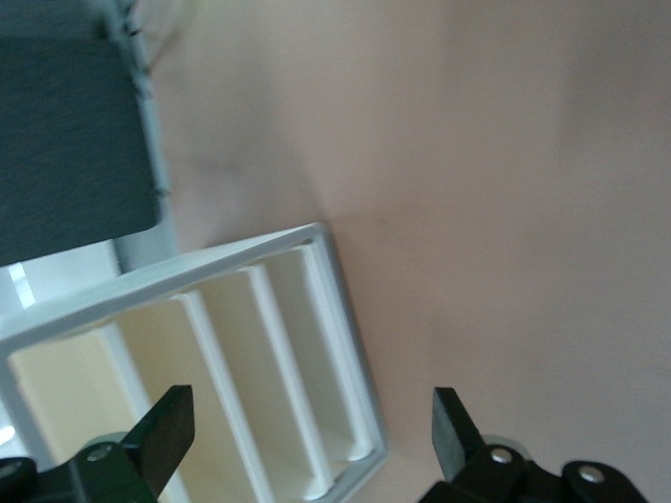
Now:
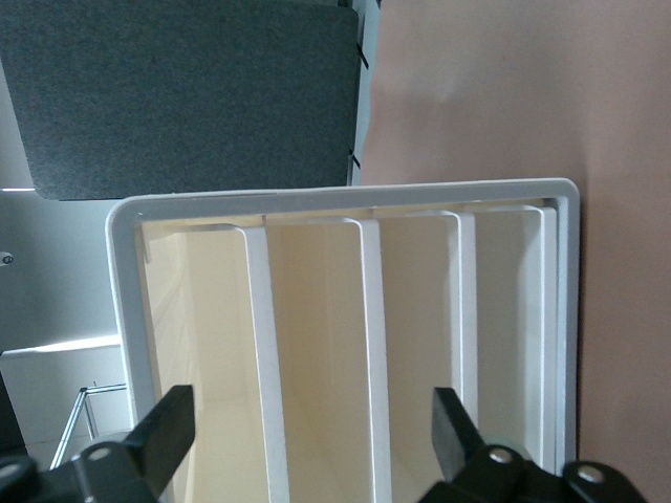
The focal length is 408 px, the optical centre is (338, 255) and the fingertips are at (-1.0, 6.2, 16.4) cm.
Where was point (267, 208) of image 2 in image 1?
[112, 309]
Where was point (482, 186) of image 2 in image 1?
[262, 244]
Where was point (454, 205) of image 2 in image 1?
[247, 263]
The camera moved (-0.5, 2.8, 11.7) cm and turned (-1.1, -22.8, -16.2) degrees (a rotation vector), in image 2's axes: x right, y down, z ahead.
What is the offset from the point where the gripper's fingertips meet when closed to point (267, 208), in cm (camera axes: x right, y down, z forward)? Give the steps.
In image 1: (112, 309)
Lens distortion: small
With the camera's turn undone = (112, 309) rotated by (1.1, 22.8, 16.2) degrees = (288, 259)
Parallax in y = 259 - 208 = 51 px
Pixels from centre = 259 - 255 = 4 px
Depth = (focal length × move down - pixels from centre × move ahead) / parallax = (408 × 2.8 - 4 × 11.7) / 51 = (1142.4 - 46.8) / 51 = 1095.6 / 51 = 21.5 cm
Right of the camera = (x - centre x) × depth / focal length = (267 - 338) × 21.5 / 408 = -3.7 cm
Down from the camera = (y - centre y) × depth / focal length = (208 - 255) × 21.5 / 408 = -2.5 cm
From the fingertips = (right, down, depth) - fingertips = (-3.7, -2.5, 21.5) - (-1.0, 6.2, 16.4) = (-2.7, -8.7, 5.1) cm
Between the fingers? no
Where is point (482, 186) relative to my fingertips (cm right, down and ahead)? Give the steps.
In image 1: (262, 244)
Lens distortion: small
With the camera's turn undone = (262, 244) rotated by (1.1, 22.8, 16.2) degrees = (432, 238)
Parallax in y = 238 - 186 = 52 px
Pixels from centre = 238 - 255 = -17 px
Depth = (focal length × move down - pixels from centre × move ahead) / parallax = (408 × 2.8 - (-17) × 11.7) / 52 = (1142.4 - (-198.9)) / 52 = 1341.3 / 52 = 25.8 cm
Right of the camera ≈ 9.2 cm
Down from the camera ≈ -4.5 cm
From the fingertips = (right, down, depth) - fingertips = (9.2, -4.5, 25.8) - (-1.0, 6.2, 16.4) = (10.2, -10.7, 9.4) cm
Between the fingers? no
